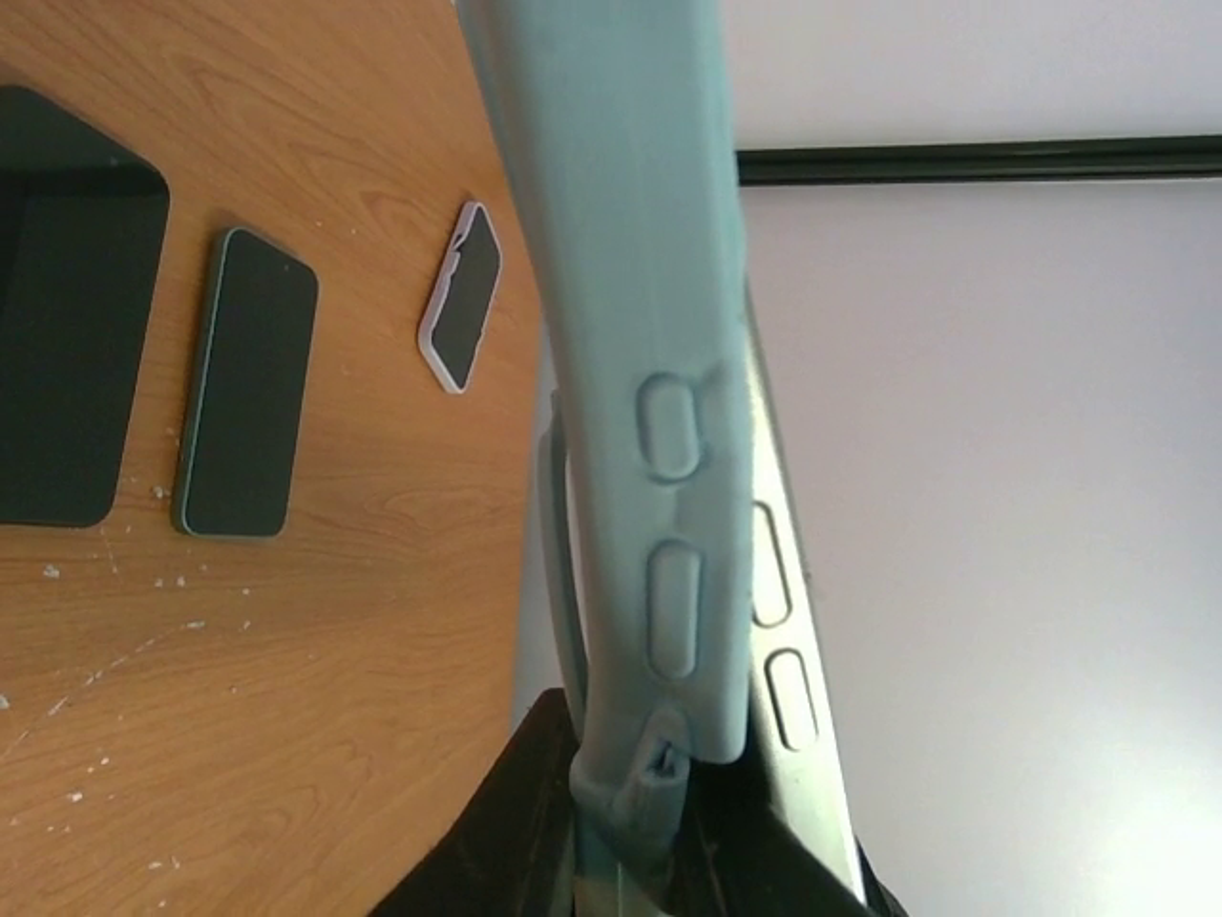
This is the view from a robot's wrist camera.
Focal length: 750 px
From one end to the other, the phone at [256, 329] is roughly 5.8 in.
